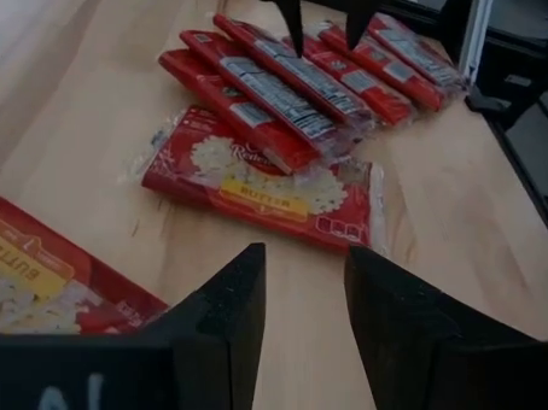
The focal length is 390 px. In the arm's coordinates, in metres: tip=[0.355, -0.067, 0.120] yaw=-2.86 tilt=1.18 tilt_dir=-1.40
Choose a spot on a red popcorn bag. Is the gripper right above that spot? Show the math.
Red popcorn bag: pixel (207, 168)
Where the gripper would land: (229, 408)
Offset right in the picture ≈ -0.034 m
Offset up in the picture ≈ 0.142 m
Picture right, in the arm's axes = (cos(yaw), sin(yaw)) = (cos(-2.86), sin(-2.86)) = (-0.961, -0.278)
Picture up, in the arm's axes = (-sin(yaw), cos(yaw)) = (0.278, -0.961)
Move = offset right · picture right + offset up · picture up = -0.034 · (-0.961, -0.278) + 0.142 · (0.278, -0.961) = (0.072, -0.127) m
Target = tip + move = (0.355, -0.067) + (0.072, -0.127) = (0.427, -0.194) m
Length of the move = √(0.072² + (-0.127)²) = 0.146 m
Lined up (within 0.02 m)? 0.146 ≥ 0.02, so no
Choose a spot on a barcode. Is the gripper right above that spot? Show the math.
Barcode: pixel (246, 110)
Where the gripper would land: (229, 408)
Offset right in the picture ≈ -0.014 m, ignoring height (the point only appears right of the landing spot because of the viewpoint)
Offset up in the picture ≈ 0.197 m
Picture right, in the arm's axes = (cos(yaw), sin(yaw)) = (cos(-2.86), sin(-2.86)) = (-0.961, -0.278)
Picture up, in the arm's axes = (-sin(yaw), cos(yaw)) = (0.278, -0.961)
Move = offset right · picture right + offset up · picture up = -0.014 · (-0.961, -0.278) + 0.197 · (0.278, -0.961) = (0.068, -0.185) m
Target = tip + move = (0.355, -0.067) + (0.068, -0.185) = (0.423, -0.252) m
Length of the move = √(0.068² + (-0.185)²) = 0.197 m
Lined up (within 0.02 m)? 0.197 ≥ 0.02, so no
